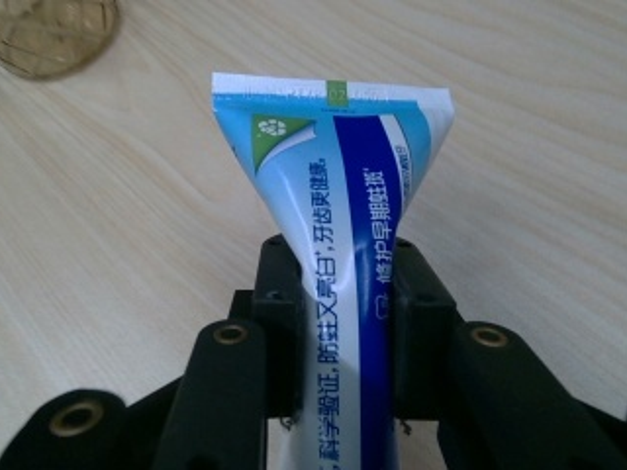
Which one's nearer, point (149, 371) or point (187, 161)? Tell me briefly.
Going with point (149, 371).

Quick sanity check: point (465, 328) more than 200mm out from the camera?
no

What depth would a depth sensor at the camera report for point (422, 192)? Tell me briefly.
Looks like 169mm.

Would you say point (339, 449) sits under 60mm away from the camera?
no

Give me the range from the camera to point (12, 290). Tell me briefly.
Roughly 171mm from the viewpoint.

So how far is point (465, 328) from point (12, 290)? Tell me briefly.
Looks like 180mm.

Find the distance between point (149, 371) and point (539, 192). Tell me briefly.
About 160mm apart.

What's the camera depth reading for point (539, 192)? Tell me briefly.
Somewhere near 164mm.

